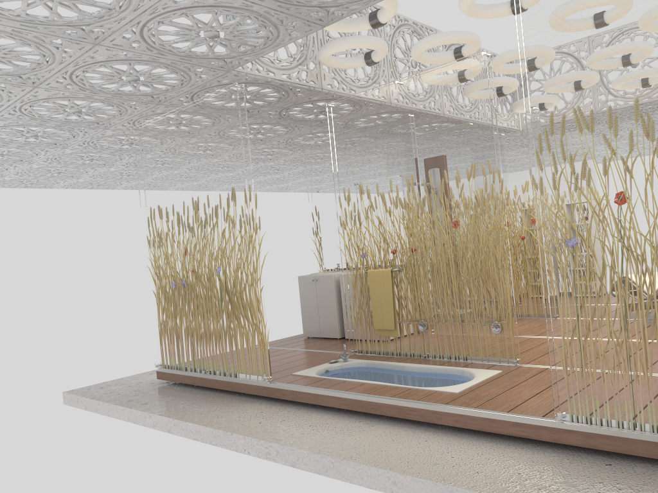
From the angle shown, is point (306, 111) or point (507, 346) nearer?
point (507, 346)

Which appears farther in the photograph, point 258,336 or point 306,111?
point 306,111

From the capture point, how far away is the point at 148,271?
6098 mm

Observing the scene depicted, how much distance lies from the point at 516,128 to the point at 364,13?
2346 millimetres

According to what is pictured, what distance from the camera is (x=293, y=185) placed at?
14.1m

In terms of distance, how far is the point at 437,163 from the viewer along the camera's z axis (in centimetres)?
505

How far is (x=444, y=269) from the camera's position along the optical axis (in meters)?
5.07

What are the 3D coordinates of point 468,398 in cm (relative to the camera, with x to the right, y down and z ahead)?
(95, 103, 386)

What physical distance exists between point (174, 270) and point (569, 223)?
3935mm

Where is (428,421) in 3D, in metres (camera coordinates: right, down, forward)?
(0.66, 1.17, 3.80)

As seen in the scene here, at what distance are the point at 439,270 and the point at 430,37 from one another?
2327 mm

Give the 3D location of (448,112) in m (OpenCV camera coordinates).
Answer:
(1.04, -1.16, 4.95)

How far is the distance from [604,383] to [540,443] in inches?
23.7

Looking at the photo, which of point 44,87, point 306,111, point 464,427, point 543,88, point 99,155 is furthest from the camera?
point 99,155

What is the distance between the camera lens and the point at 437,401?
3.85m

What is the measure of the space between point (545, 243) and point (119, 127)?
538 centimetres

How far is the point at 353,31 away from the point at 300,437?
11.3 feet

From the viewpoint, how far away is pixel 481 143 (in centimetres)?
475

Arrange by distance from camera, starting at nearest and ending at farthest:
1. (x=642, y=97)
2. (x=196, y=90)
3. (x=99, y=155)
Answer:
(x=642, y=97) < (x=196, y=90) < (x=99, y=155)

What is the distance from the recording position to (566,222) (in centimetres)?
309

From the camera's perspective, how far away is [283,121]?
7271 mm

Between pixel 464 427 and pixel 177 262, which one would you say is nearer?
pixel 464 427

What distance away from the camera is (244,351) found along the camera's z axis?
16.6 feet
